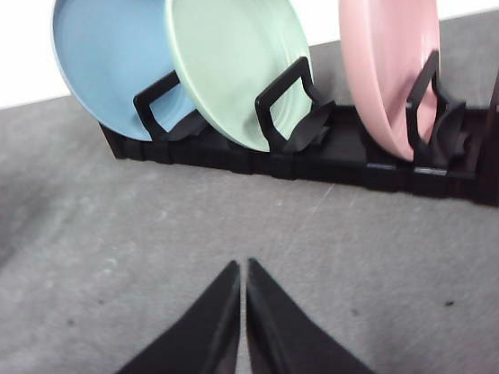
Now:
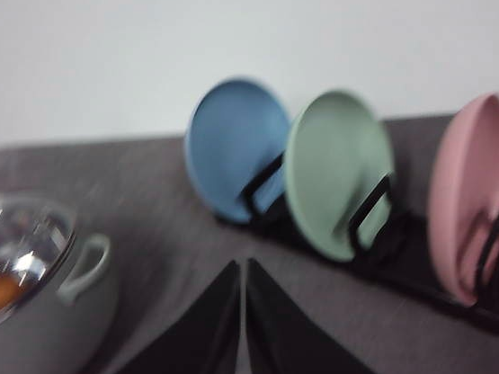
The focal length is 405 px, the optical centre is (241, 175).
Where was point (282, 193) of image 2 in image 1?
[190, 112]
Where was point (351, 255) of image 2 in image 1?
[267, 145]
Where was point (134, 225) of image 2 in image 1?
[14, 176]
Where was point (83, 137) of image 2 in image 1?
out of view
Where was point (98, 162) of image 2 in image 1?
out of view
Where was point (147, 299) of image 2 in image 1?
[16, 244]
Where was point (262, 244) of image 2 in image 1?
[166, 167]
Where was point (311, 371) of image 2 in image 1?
on the gripper
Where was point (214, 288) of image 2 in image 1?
on the gripper
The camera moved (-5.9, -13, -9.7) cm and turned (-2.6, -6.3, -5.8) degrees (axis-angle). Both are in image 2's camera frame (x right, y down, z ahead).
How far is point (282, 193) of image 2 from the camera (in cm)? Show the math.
Match in image 1: (190, 112)
Lens distortion: small
With the camera's turn undone = (190, 112) rotated by (2.6, 6.3, 5.8) degrees = (242, 91)
Shift in y = 91 - 193 = -102 px
Pixels from centre = 91 - 175 = -84 px
Depth = (focal length × move down - pixels from centre × move ahead) / shift = (405 × (-13) - (-84) × (-9.7)) / (-102) = (-5265 - 814.8) / (-102) = -6079.8 / (-102) = 59.6 cm
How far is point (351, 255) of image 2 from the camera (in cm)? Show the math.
Match in image 1: (267, 145)
Lens distortion: small
With the camera's turn undone = (267, 145) rotated by (2.6, 6.3, 5.8) degrees = (316, 131)
Shift in y = 131 - 255 = -124 px
Pixels from centre = 131 - 175 = -44 px
Depth = (focal length × move down - pixels from centre × move ahead) / shift = (405 × (-13) - (-44) × (-9.7)) / (-124) = (-5265 - 426.8) / (-124) = -5691.8 / (-124) = 45.9 cm
